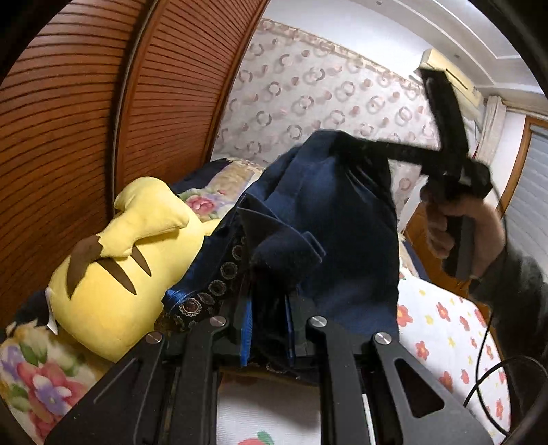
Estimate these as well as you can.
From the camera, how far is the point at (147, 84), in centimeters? 41.6 centimeters.
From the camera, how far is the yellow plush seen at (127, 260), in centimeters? 24.9 centimeters.
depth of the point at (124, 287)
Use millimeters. 222 millimeters.
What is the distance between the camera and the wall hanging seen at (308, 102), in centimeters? 164.5 centimeters.
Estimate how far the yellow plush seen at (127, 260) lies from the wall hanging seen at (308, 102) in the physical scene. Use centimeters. 192.5 centimeters.
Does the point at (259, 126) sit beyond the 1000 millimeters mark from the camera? Yes.
